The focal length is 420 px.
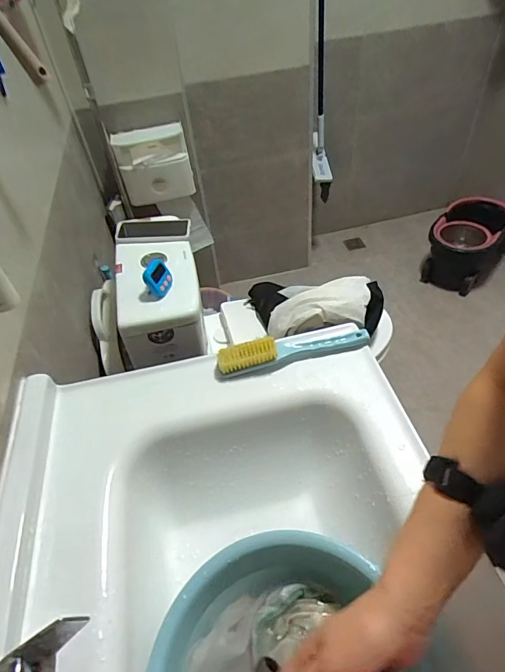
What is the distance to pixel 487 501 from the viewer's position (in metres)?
0.31

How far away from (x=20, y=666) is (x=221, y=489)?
306mm

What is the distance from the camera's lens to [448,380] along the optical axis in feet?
5.15

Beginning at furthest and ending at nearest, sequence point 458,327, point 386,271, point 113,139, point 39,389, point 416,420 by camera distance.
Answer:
point 386,271, point 458,327, point 416,420, point 113,139, point 39,389

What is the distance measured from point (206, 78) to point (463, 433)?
1.49 meters

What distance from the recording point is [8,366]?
55.7 cm

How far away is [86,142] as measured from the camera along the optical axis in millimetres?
1200

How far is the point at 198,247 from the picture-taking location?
65.69 inches

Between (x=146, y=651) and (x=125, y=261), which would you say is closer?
(x=146, y=651)

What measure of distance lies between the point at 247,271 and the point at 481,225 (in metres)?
1.06

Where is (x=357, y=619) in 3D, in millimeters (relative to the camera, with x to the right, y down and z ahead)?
(80, 216, 318)

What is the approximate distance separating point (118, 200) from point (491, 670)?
138.9 centimetres

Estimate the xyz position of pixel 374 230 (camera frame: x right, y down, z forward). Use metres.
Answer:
(0.692, -0.596, 2.357)

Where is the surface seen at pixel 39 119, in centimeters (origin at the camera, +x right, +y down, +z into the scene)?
(-50.4, -51.2, 98.4)

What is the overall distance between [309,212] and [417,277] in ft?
2.02

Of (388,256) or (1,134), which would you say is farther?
(388,256)

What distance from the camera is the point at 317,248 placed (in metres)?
2.22

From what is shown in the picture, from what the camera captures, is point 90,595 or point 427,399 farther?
point 427,399

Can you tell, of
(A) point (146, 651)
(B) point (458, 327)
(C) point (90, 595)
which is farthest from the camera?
(B) point (458, 327)

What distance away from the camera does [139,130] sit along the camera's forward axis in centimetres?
134.4

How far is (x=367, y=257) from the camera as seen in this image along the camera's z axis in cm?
220.5

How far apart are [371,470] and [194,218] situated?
1286 millimetres

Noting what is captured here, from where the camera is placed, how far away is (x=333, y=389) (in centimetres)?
60.0
